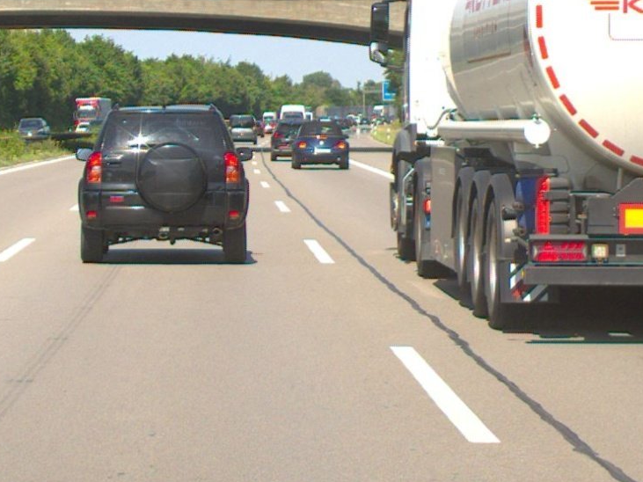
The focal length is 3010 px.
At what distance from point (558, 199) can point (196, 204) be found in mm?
9905

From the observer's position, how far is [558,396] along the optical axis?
16.7 metres

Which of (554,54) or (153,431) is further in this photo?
(554,54)

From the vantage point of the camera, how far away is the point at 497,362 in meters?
18.9

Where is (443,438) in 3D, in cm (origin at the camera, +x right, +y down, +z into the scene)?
(58, 93, 1441)

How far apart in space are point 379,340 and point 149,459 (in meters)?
7.35

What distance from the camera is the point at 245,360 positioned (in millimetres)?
18749

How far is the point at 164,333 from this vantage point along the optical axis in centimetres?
2080

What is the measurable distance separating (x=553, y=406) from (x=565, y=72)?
458 centimetres

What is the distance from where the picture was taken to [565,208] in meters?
20.1

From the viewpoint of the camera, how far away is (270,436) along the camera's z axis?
47.3 feet

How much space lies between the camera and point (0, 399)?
52.7ft

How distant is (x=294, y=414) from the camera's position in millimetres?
15384

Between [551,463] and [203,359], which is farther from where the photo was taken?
[203,359]

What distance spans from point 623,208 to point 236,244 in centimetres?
1073

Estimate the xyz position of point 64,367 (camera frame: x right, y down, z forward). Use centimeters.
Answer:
(-155, 76, 1817)

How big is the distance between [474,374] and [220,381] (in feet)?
5.57

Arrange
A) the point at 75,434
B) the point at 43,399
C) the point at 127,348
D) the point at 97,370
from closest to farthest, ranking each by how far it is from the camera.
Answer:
the point at 75,434 → the point at 43,399 → the point at 97,370 → the point at 127,348

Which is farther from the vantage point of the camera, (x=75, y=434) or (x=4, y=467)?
(x=75, y=434)

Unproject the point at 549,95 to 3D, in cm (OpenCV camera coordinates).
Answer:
(165, -104, 2187)

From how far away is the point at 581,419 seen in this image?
50.4 ft

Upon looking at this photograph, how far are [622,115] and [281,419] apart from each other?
545cm

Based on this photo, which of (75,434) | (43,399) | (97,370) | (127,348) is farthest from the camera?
(127,348)
